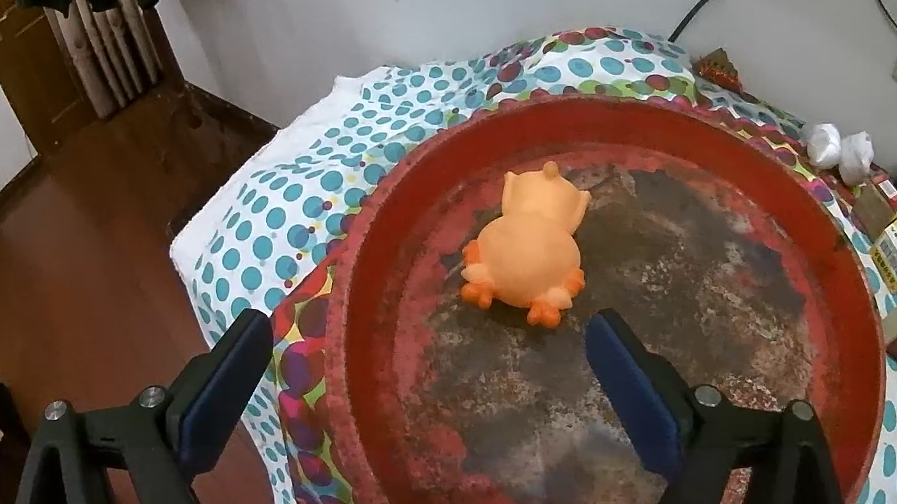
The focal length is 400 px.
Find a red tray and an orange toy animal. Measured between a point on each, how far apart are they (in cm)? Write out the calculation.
Red tray: pixel (489, 461), depth ~ 14.2 cm
Orange toy animal: pixel (524, 259), depth ~ 17.0 cm
Offset in the image plane ~ 8.8 cm
Depth offset = 17.0 - 14.2 = 2.8 cm
Total distance = sqrt(offset in the image plane**2 + depth offset**2) = sqrt(8.8**2 + 2.8**2) = 9.2 cm
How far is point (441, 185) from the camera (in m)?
0.249
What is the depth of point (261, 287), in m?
0.374
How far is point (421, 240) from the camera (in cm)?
23.1
